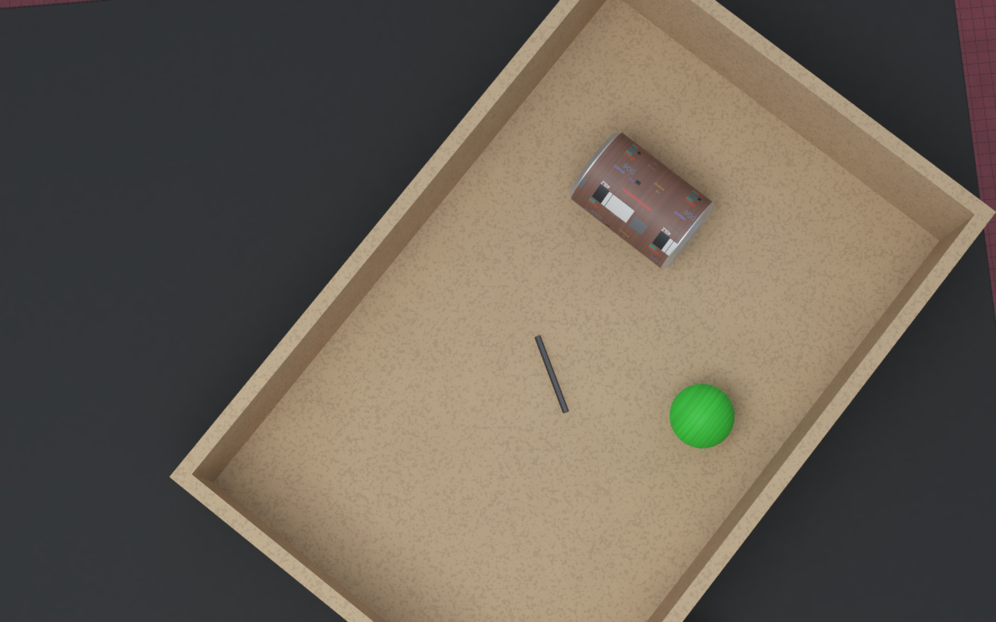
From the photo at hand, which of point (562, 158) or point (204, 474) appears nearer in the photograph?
point (204, 474)

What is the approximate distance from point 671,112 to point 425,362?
321mm

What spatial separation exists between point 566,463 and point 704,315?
18.2cm

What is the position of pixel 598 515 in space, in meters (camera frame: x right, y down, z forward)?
(0.089, 0.180, 1.554)

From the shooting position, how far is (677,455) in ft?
5.124

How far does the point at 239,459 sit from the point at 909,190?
634 millimetres

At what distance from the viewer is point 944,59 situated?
63.79 inches

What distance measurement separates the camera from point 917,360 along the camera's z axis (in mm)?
1578

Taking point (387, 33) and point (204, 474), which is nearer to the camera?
point (204, 474)

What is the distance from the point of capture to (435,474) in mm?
1558

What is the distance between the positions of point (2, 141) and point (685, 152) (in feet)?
2.039

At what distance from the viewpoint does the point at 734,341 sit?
5.175 ft

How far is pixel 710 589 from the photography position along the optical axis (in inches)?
60.92

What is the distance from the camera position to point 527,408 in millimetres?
1567

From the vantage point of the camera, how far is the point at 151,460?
61.49 inches

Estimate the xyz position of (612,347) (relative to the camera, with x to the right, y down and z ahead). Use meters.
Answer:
(0.103, 0.032, 1.576)

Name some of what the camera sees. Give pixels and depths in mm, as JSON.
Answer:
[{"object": "can", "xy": [640, 200], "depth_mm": 1521}]
